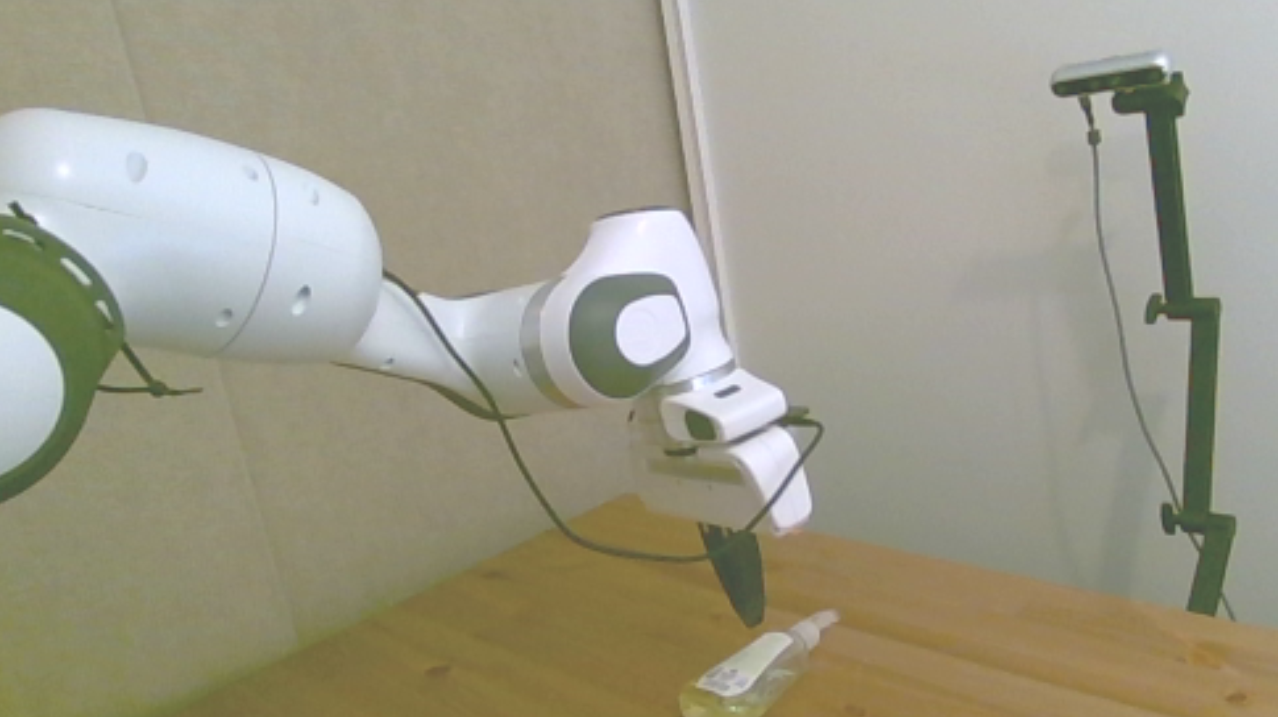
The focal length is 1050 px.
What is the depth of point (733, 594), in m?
0.861
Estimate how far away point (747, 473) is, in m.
0.758
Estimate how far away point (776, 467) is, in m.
0.762
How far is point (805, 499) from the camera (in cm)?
77.4
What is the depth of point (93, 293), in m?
0.431
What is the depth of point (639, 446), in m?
0.885
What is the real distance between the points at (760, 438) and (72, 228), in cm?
44.3
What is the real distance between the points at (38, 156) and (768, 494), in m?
0.471
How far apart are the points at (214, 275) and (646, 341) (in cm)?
28.8
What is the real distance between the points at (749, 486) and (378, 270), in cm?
31.5
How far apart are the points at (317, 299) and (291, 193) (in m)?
0.053
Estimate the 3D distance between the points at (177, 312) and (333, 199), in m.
0.096
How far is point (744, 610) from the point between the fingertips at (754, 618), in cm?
2.0
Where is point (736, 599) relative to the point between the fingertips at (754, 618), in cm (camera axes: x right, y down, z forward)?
-1.5, -1.8, -1.1
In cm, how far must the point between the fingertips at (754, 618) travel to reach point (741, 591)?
3.6
